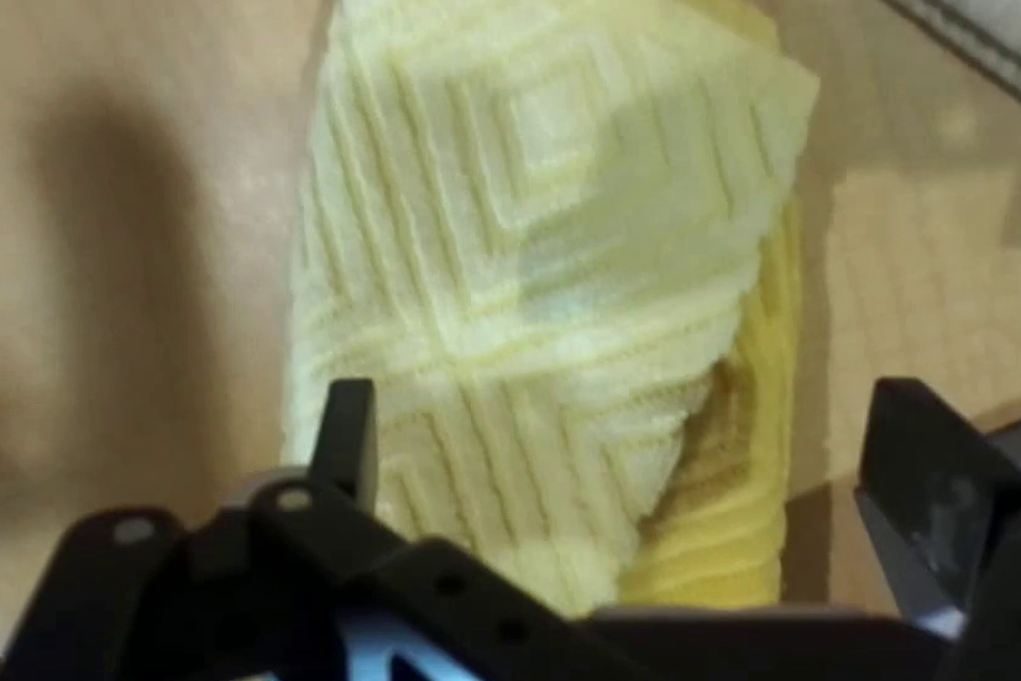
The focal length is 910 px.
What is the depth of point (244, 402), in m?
0.276
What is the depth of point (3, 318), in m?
0.280
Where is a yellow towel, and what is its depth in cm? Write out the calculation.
Position in the image: (564, 109)
Edge pixels: (307, 175), (737, 325)
Size in pixels = sqrt((737 - 307)^2 + (325 - 175)^2) = 455 px
Real size: about 10.3 cm
Depth = focal length * real size / size in pixels = 910 * 10.3 / 455 = 20.6 cm
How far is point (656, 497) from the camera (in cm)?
19.6
